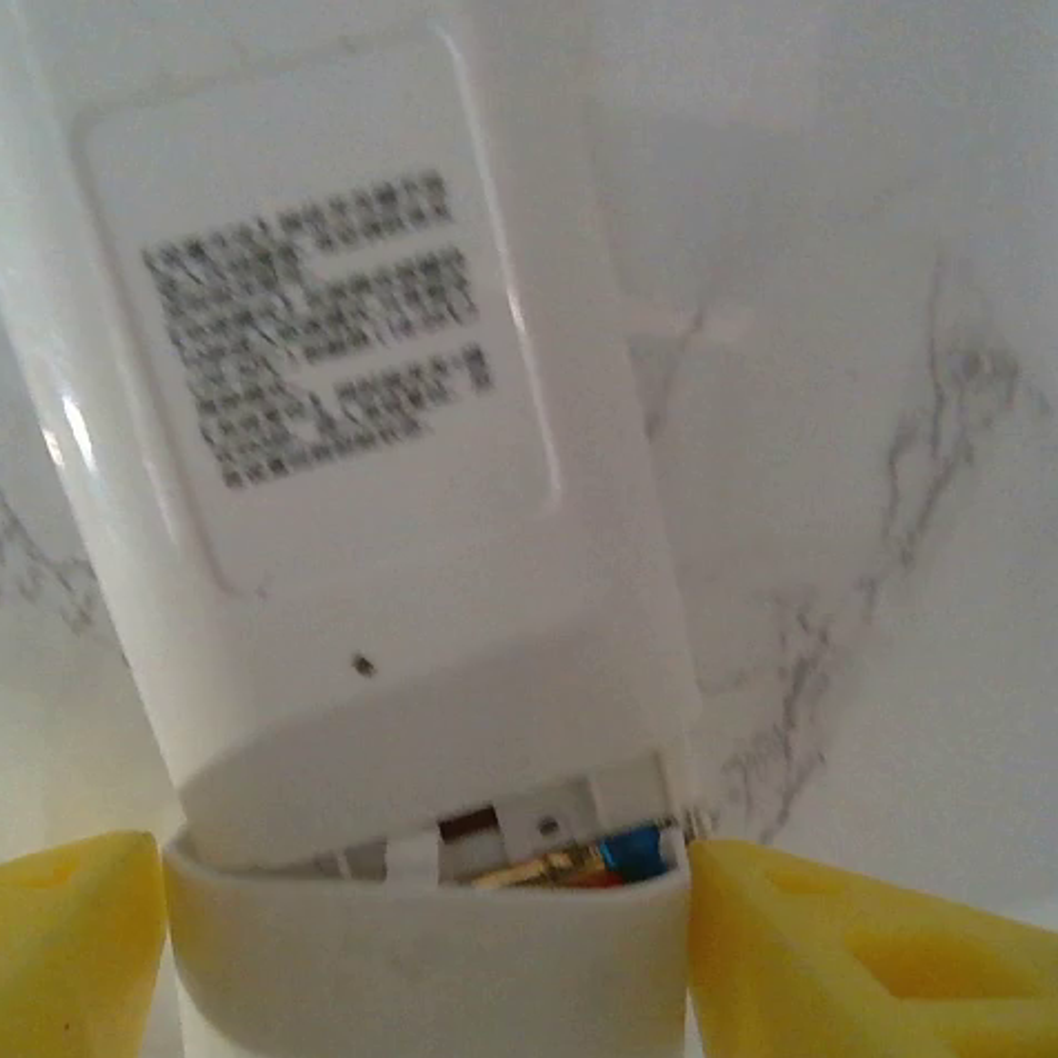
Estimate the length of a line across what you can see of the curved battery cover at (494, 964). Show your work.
Actual size: about 5.2 cm
Opposite edges: (174, 947), (686, 975)
Size in pixels = sqrt((686 - 174)^2 + (975 - 947)^2) = 513 px
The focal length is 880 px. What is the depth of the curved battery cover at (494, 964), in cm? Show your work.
Depth = focal length * actual size / size in pixels = 880 * 5.2 / 513 = 8.9 cm
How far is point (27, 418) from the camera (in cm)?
9.0
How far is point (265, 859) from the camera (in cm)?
8.3
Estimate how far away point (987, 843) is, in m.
0.113
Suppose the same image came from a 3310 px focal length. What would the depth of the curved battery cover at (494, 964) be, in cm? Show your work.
Depth = focal length * actual size / size in pixels = 3310 * 5.2 / 513 = 33.6 cm
